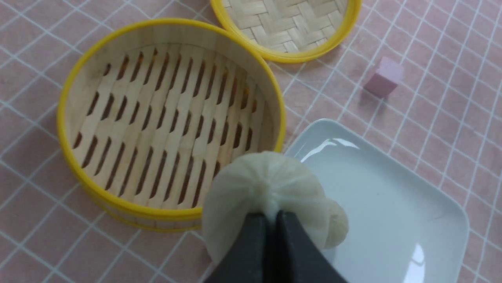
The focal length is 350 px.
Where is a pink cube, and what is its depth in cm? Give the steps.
Position in the image: (386, 79)
Opposite edges: (375, 94), (395, 61)
Apparent size = sqrt((395 - 375)^2 + (94 - 61)^2) = 39 px
Actual size ≈ 5.0 cm
Depth = focal length * actual size / apparent size = 350 * 5.0 / 39 = 44.9 cm
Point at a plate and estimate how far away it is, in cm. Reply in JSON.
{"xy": [403, 246], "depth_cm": 40.2}
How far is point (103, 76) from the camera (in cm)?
38.1
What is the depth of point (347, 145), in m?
0.44
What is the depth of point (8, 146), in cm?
35.4
